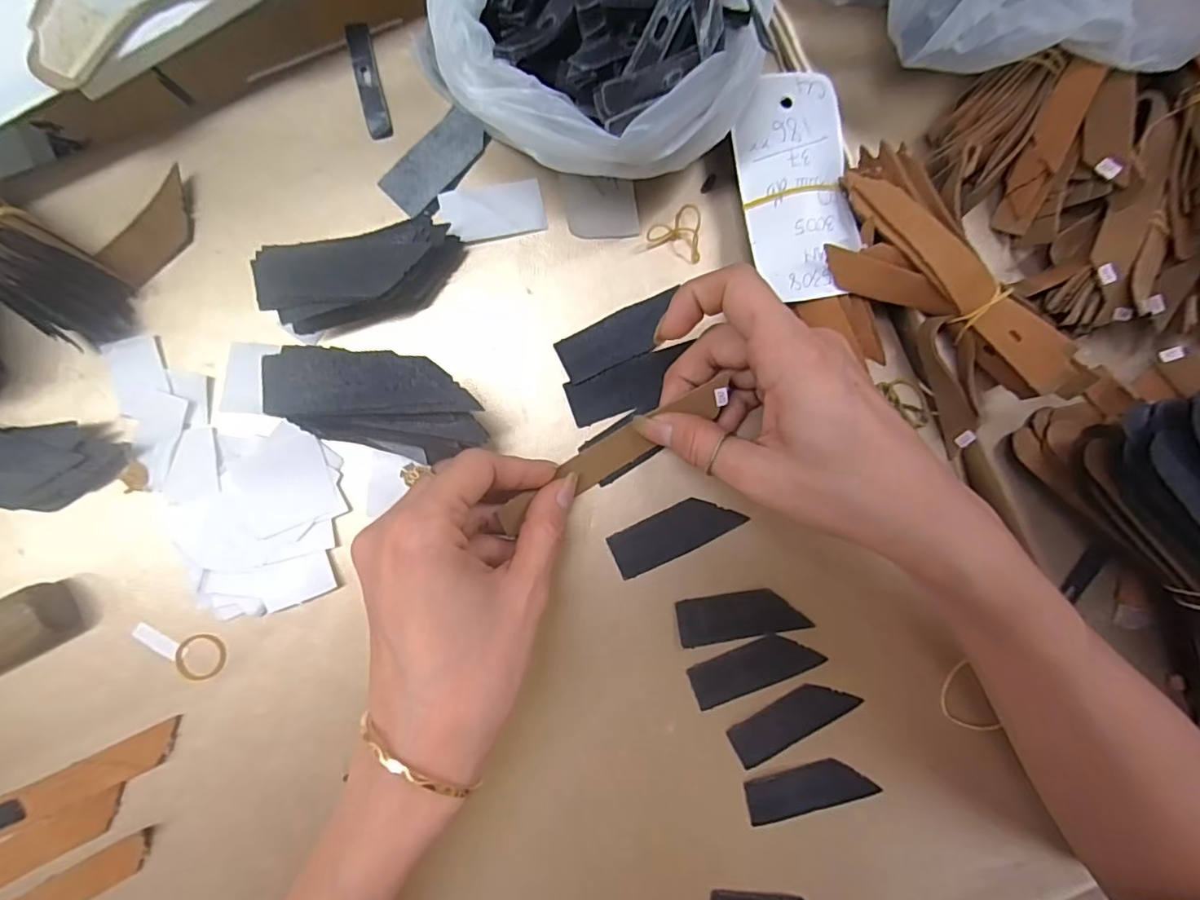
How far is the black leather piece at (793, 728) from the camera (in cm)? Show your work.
Edge pixels: (742, 766), (859, 697)
Physical span ≈ 6.6 cm
Span in pixels = sqrt((859 - 742)^2 + (766 - 697)^2) = 136 px
Focal length ≈ 550 px
Depth = focal length * physical span / span in pixels = 550 * 6.6 / 136 = 26.7 cm
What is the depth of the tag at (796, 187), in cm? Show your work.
Edge pixels: (775, 73), (812, 301)
Physical span ≈ 10.5 cm
Span in pixels = sqrt((812 - 775)^2 + (301 - 73)^2) = 231 px
Depth = focal length * physical span / span in pixels = 550 * 10.5 / 231 = 25.0 cm
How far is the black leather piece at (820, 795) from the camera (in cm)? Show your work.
Edge pixels: (750, 820), (879, 786)
Physical span ≈ 6.5 cm
Span in pixels = sqrt((879 - 750)^2 + (820 - 786)^2) = 133 px
Depth = focal length * physical span / span in pixels = 550 * 6.5 / 133 = 26.9 cm
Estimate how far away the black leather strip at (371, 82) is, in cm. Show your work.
Edge pixels: (355, 23), (382, 140)
Physical span ≈ 5.5 cm
Span in pixels = sqrt((382 - 355)^2 + (140 - 23)^2) = 120 px
Depth = focal length * physical span / span in pixels = 550 * 5.5 / 120 = 25.2 cm
